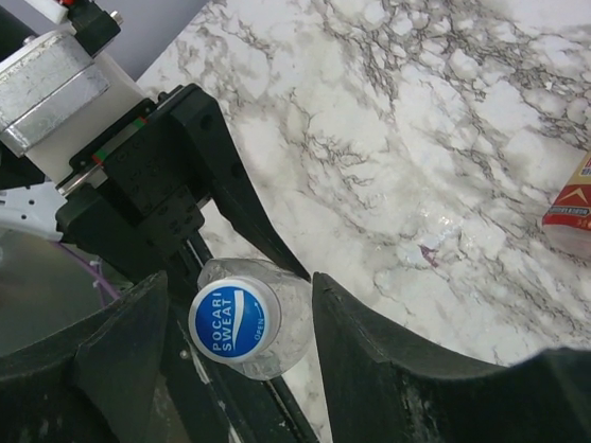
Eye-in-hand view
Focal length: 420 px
Give your best guess for how wide the bottle cap is. Answer in a sentence.
Edge to edge, the bottle cap spans 0.031 metres.
Give me the range from the camera to the bottle cap. Answer in a sentence.
The bottle cap has a depth from the camera of 0.141 metres.
